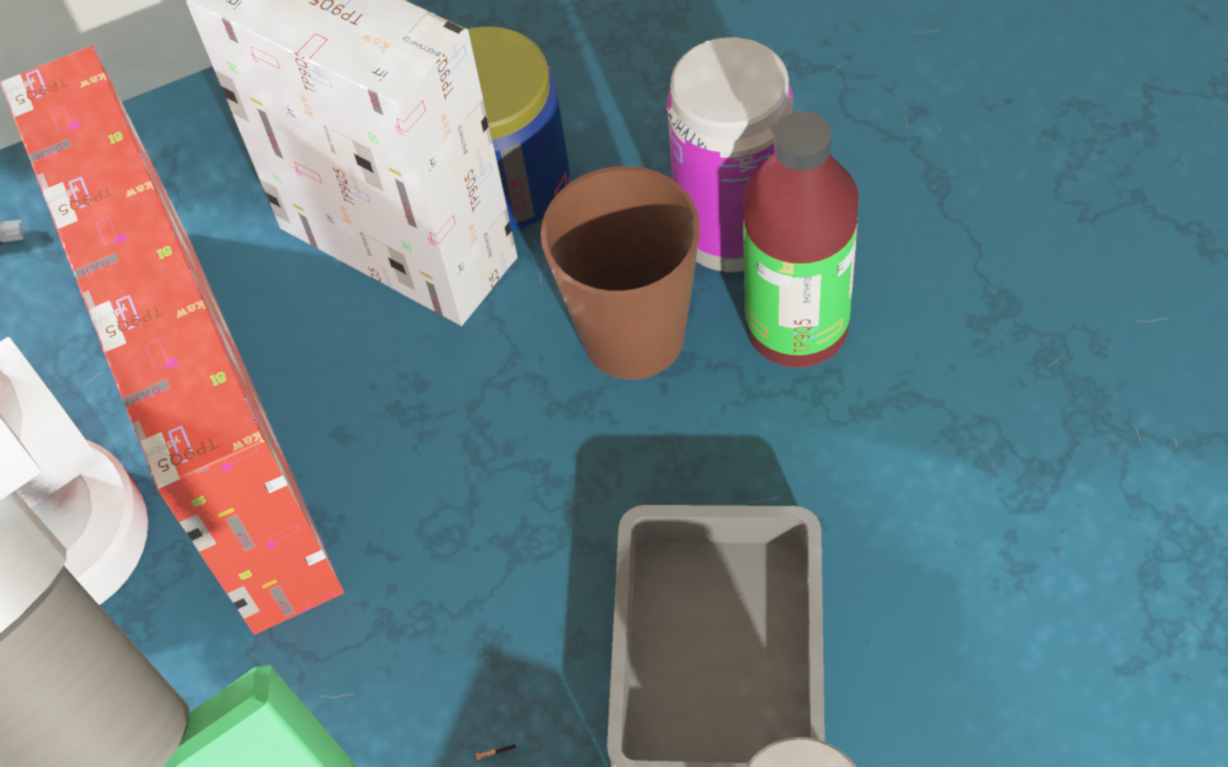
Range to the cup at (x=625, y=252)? The camera is 1044 millimetres from the cup at (x=625, y=252).
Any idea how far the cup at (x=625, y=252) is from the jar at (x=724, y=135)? I get 115 millimetres.
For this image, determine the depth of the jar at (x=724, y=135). The depth is 965 millimetres.
